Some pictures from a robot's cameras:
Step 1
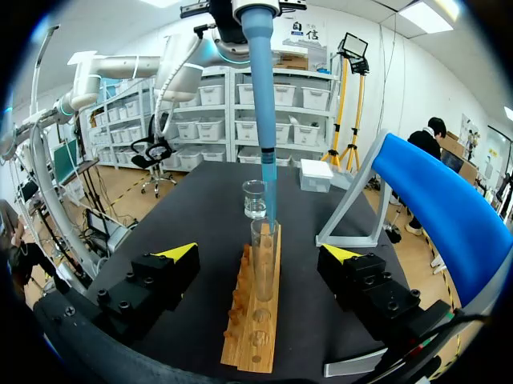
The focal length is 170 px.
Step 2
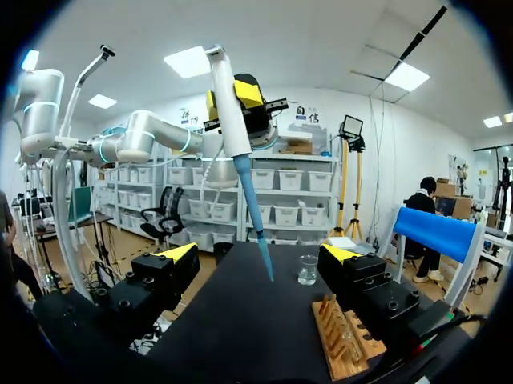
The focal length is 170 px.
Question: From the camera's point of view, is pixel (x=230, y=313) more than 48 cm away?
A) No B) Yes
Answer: A

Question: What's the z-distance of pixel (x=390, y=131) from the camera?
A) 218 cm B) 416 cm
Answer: A

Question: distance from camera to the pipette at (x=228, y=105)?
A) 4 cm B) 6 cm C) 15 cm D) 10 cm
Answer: C

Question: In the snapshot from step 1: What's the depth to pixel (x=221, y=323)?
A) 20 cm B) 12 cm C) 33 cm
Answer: A

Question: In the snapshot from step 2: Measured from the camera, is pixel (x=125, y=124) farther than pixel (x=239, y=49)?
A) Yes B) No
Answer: A

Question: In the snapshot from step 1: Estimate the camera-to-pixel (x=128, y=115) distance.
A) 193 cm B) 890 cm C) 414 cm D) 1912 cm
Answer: A

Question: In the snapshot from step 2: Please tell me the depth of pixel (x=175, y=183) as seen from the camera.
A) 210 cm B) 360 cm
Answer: A

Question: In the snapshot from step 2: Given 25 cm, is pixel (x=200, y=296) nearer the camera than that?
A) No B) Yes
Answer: A

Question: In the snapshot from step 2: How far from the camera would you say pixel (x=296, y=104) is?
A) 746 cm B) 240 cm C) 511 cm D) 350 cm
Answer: B

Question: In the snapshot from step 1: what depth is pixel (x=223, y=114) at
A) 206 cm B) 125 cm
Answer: A

